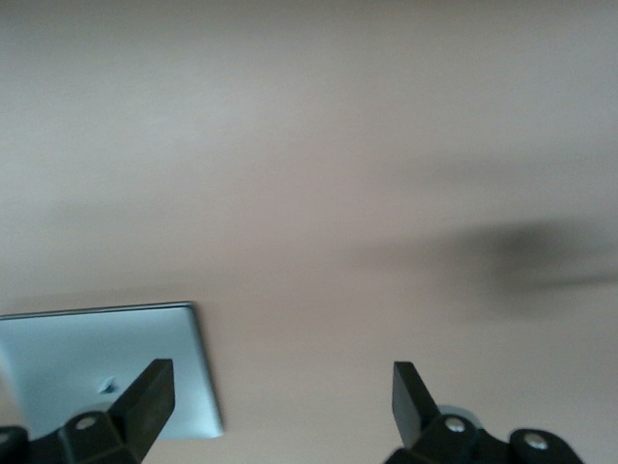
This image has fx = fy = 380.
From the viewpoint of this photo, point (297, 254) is 46.3cm away.
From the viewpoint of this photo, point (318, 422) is 52.2cm away.
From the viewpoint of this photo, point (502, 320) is 46.1cm away.
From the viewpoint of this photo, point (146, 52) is 41.9cm away.
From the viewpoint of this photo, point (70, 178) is 46.4cm away.
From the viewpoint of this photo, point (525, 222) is 42.9cm away.
